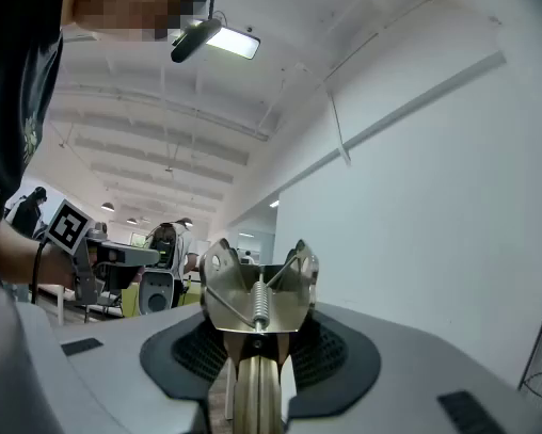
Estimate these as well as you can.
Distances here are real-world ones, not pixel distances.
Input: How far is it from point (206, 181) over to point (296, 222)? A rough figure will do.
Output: 3.8 metres
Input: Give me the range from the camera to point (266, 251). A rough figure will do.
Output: 4.7 metres
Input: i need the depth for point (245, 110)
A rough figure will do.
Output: 2.2 metres
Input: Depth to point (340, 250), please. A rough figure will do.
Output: 1.0 metres
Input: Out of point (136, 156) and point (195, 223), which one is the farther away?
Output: point (195, 223)
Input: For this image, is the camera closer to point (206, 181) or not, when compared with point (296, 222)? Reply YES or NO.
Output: NO
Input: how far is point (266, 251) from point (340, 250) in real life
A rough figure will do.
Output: 3.8 metres
